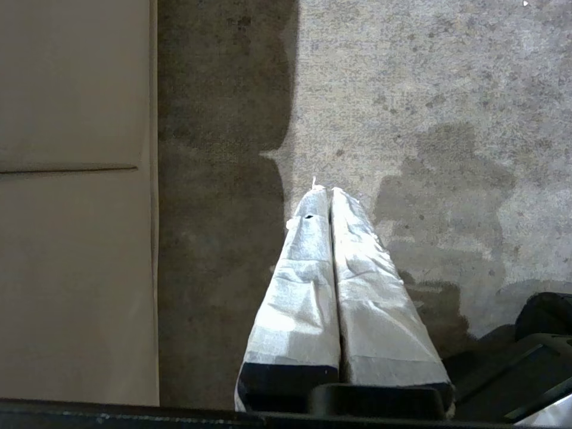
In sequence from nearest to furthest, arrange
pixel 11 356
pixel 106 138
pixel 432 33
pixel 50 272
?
pixel 11 356 < pixel 50 272 < pixel 106 138 < pixel 432 33

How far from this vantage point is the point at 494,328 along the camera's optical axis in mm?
533

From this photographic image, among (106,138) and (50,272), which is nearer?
(50,272)

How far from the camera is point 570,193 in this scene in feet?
1.651

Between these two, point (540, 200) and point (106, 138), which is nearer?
point (106, 138)

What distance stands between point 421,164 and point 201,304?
1.180 feet

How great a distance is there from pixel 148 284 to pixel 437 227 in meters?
0.372

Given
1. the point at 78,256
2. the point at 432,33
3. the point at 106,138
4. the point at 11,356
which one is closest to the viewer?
the point at 11,356

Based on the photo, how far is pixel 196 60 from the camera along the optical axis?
0.507 m

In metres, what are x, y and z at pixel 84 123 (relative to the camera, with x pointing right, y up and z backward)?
(-0.125, 0.056, -0.242)

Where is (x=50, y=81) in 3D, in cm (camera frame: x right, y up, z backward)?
(-12.1, 6.8, -20.0)

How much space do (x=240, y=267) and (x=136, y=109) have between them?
278 mm

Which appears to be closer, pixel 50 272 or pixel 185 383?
pixel 50 272

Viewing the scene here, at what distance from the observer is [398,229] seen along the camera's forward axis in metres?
0.523

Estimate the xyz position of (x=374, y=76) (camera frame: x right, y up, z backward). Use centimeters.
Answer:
(11.4, 17.7, -49.9)

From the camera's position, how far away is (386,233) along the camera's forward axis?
0.524 metres

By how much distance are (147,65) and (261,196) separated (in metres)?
0.234

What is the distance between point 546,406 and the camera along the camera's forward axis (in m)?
0.286

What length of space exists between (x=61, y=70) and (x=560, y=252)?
1.948 ft

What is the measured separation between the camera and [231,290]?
544 mm

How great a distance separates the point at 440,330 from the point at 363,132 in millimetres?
297

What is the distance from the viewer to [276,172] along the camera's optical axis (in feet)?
1.708

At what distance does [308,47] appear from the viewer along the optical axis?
0.499 meters
